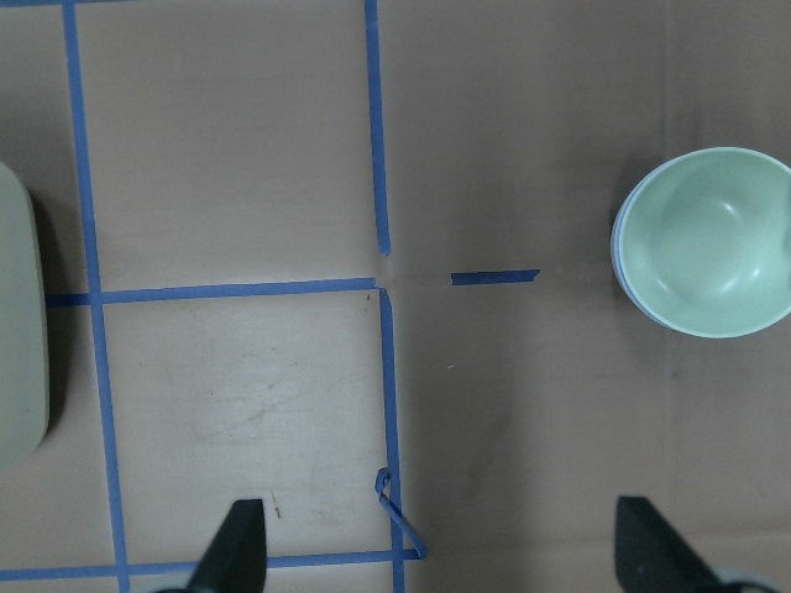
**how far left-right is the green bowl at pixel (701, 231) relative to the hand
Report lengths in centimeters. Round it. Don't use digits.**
Right: twenty-four centimetres

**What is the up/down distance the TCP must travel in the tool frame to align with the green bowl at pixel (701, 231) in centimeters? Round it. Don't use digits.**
Up: eight centimetres

